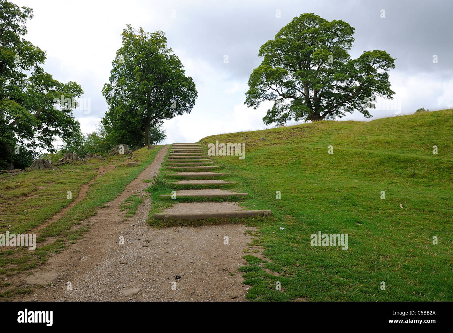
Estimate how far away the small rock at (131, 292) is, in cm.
370.7
